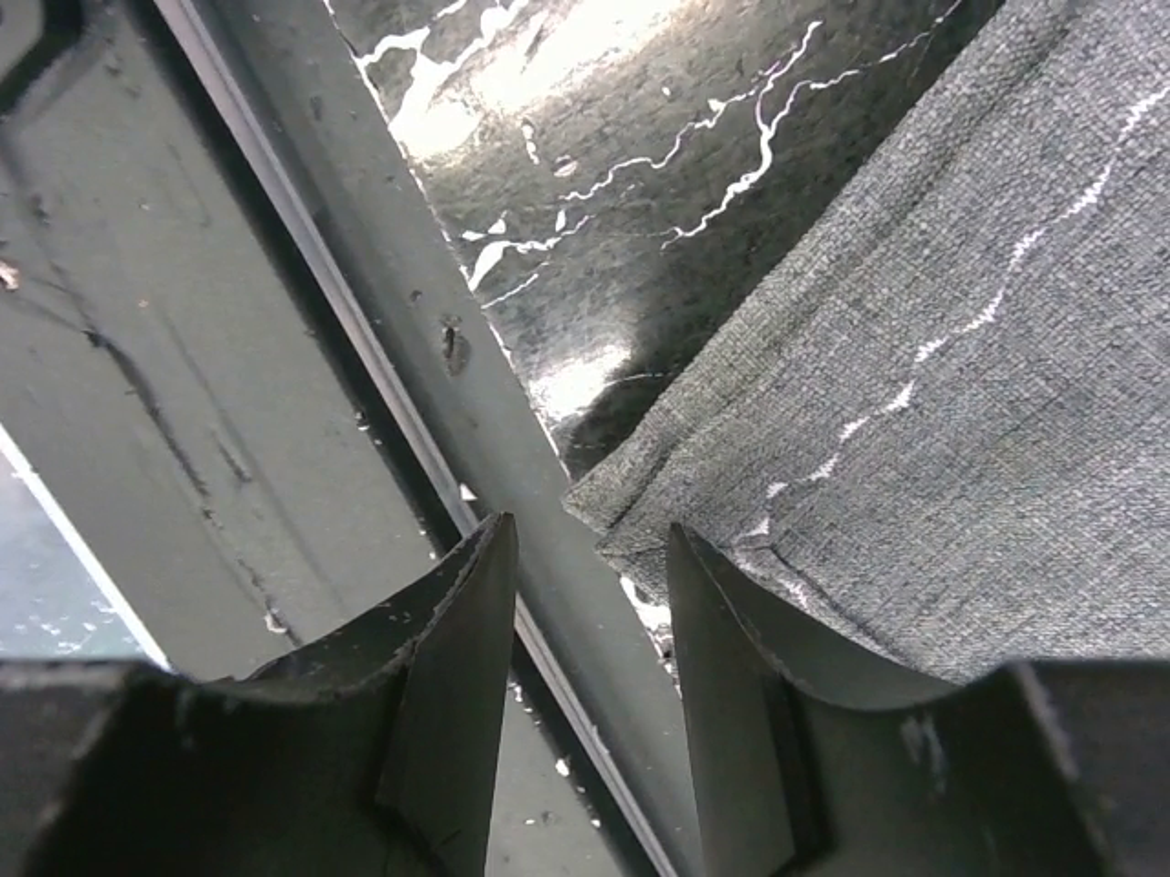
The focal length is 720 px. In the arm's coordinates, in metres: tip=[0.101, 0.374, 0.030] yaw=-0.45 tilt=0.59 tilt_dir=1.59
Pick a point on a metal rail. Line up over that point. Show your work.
Metal rail: at (331, 269)
Spot straight below the gripper: (593, 525)
Error right in the image ≈ -0.069 m
Error up in the image ≈ 0.051 m
Image right, in the arm's axes = (cos(yaw), sin(yaw)) = (cos(-0.45), sin(-0.45)) = (0.900, -0.435)
Image up, in the arm's axes = (-sin(yaw), cos(yaw)) = (0.435, 0.900)
Move = error right · image right + error up · image up = -0.069 · (0.900, -0.435) + 0.051 · (0.435, 0.900) = (-0.040, 0.076) m
Goal = tip + move = (0.101, 0.374) + (-0.040, 0.076) = (0.061, 0.450) m
Distance to move = √((-0.040)² + 0.076²) = 0.086 m
Lined up before moving (within 0.02 m)? 0.086 ≥ 0.02, so no
